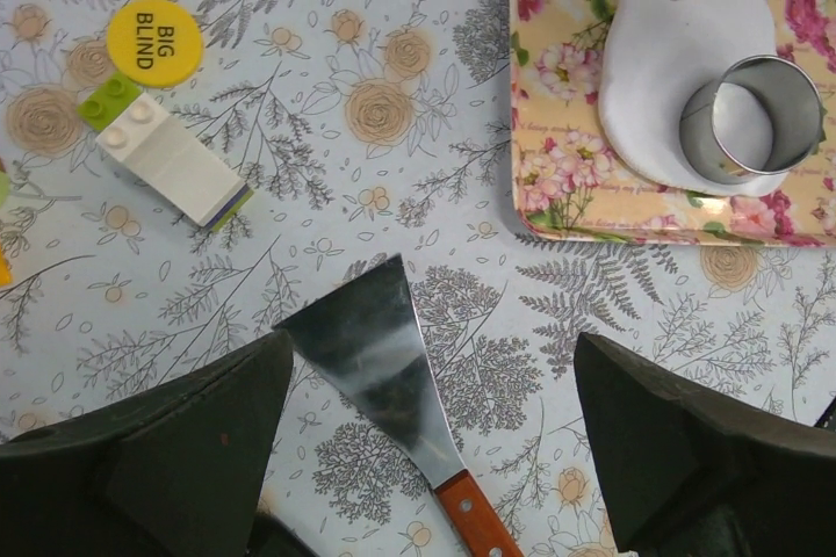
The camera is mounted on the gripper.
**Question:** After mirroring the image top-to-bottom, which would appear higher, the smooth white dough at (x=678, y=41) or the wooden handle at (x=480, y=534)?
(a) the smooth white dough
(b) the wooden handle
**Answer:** b

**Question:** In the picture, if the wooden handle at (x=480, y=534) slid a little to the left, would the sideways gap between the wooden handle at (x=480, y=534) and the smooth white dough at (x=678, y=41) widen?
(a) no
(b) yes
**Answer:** b

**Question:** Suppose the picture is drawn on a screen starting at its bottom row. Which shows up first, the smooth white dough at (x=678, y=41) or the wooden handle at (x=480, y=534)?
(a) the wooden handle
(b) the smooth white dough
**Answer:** a

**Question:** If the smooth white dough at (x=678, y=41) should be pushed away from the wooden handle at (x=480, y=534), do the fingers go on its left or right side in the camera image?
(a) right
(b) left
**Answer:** b

